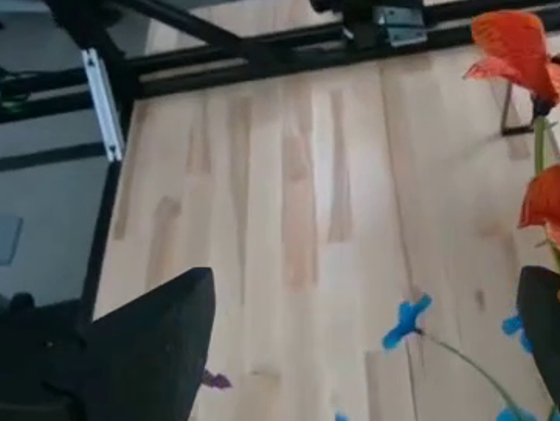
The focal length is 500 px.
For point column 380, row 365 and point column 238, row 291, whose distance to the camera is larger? point column 238, row 291
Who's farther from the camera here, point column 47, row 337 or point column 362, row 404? point column 47, row 337
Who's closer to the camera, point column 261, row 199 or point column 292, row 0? point column 261, row 199
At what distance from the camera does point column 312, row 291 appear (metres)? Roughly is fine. 0.57
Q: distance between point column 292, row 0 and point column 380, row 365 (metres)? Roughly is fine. 0.59
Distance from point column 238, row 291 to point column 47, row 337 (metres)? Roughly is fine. 0.55
